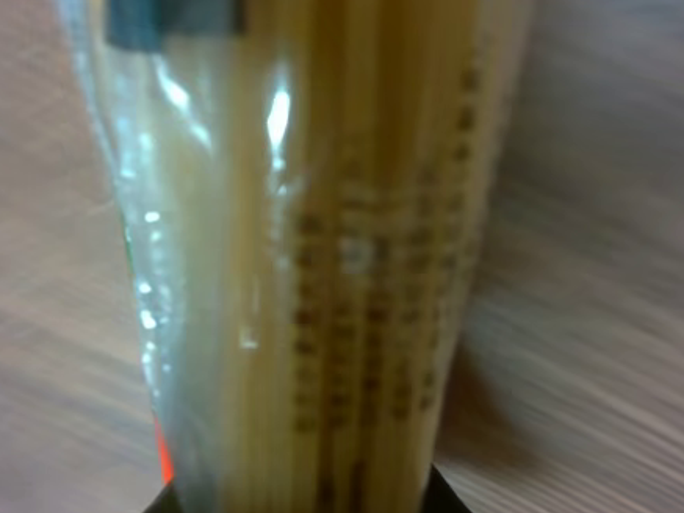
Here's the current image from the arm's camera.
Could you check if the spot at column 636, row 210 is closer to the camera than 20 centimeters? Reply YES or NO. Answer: YES.
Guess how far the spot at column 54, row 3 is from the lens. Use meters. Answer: ~0.097 meters.
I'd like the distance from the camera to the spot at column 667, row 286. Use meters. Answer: ~0.097 meters.
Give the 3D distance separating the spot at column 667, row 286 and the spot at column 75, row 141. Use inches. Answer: ~4.9 inches.
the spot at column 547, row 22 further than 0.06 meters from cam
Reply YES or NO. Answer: YES.
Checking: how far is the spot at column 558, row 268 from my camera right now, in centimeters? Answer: ~10.0 centimeters.
